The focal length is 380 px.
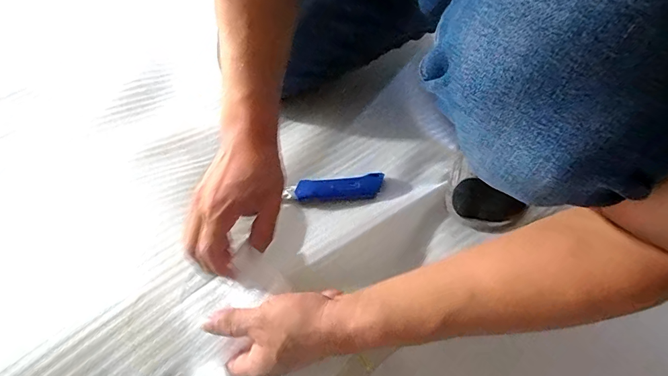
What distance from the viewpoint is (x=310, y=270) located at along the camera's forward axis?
1.432 feet

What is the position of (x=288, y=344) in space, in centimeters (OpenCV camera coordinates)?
(-3.6, 12.6, 30.7)

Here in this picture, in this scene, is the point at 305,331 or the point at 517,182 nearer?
the point at 517,182

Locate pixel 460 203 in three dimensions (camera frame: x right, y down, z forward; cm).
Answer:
(17.3, 2.1, 52.6)

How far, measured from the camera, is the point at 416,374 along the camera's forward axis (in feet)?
1.383

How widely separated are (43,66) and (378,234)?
37.99 inches

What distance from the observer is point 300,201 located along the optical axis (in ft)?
1.714

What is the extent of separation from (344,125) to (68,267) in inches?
34.74

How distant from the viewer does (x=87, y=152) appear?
1.040 m

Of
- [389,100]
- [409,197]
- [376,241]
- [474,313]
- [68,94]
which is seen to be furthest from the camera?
[68,94]

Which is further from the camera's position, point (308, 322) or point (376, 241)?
point (376, 241)

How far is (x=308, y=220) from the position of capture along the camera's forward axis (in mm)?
516

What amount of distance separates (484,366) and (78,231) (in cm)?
108.3

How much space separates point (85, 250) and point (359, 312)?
40.75 inches

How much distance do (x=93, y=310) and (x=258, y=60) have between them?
3.262 feet

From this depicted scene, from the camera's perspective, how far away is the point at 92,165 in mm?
1055

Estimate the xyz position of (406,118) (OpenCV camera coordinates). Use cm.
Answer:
(11.8, -11.3, 62.3)

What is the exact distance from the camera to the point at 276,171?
1.267ft

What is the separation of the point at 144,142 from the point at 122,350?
0.893 metres

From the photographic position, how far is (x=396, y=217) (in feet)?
1.672

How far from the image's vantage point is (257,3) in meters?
0.352

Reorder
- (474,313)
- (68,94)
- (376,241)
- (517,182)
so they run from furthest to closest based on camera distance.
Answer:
(68,94) > (376,241) > (474,313) > (517,182)

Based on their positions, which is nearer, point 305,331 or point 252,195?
point 305,331
